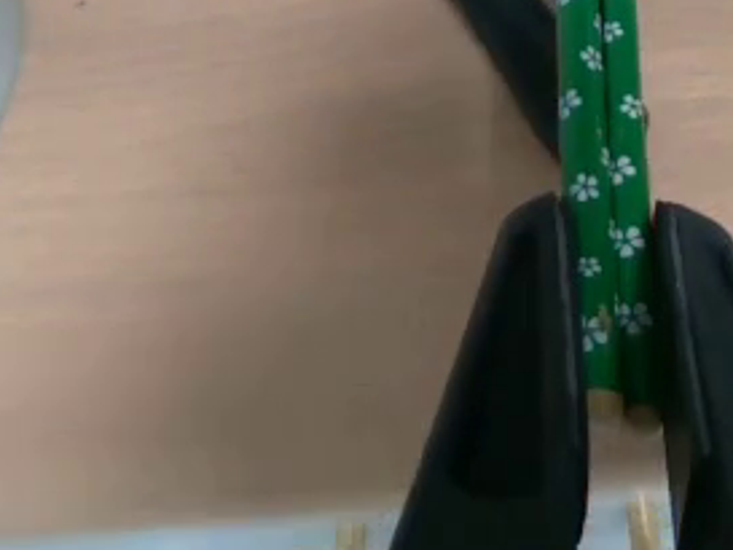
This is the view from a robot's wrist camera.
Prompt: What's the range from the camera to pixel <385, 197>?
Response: ~8.2 inches

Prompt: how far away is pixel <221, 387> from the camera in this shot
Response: ~7.6 inches

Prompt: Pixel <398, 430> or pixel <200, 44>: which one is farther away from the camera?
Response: Pixel <200, 44>

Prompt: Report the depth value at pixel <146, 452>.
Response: ~7.5 inches

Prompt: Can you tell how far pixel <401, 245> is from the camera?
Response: ~7.9 inches

